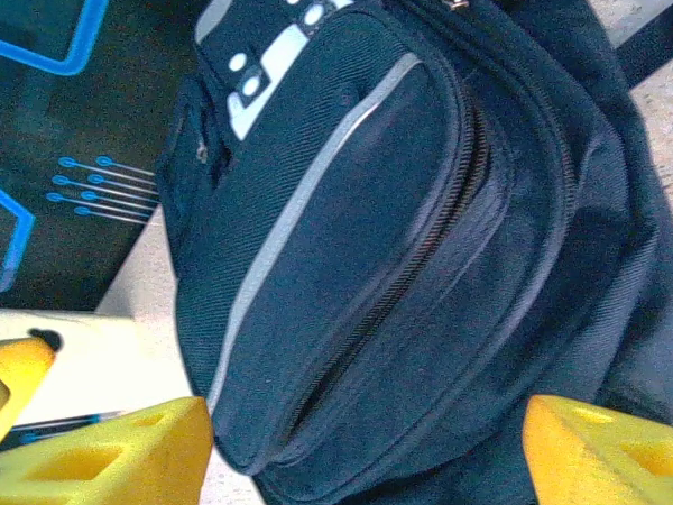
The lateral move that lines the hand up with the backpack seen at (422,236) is 2 centimeters right.
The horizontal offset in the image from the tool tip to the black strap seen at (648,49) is 13 centimeters right.
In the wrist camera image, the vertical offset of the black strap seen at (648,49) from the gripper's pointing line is 7 centimeters up.
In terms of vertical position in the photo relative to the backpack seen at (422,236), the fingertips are further down.
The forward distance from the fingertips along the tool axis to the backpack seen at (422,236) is 8 centimeters.
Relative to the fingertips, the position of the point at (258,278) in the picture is higher.
